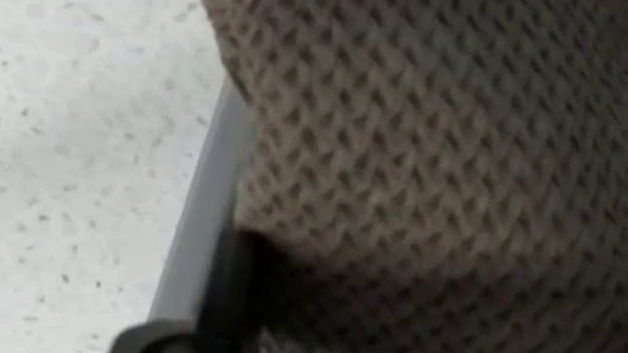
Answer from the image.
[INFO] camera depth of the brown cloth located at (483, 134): 0.142 m
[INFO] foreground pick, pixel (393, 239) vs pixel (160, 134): pixel (393, 239)
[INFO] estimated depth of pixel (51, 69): 0.222 m
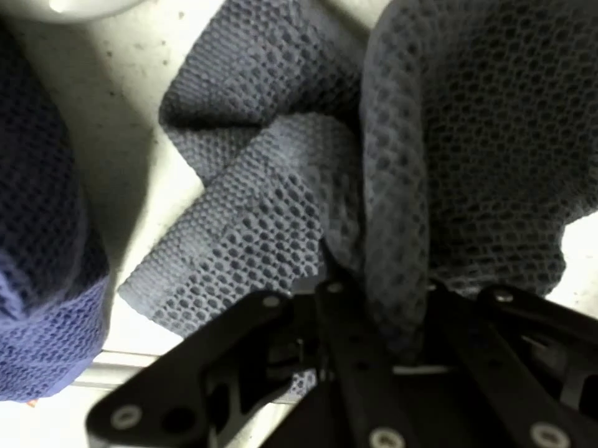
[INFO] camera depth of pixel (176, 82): 0.158 m
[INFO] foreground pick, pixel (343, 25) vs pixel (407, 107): pixel (407, 107)
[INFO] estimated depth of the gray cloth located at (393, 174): 0.116 m
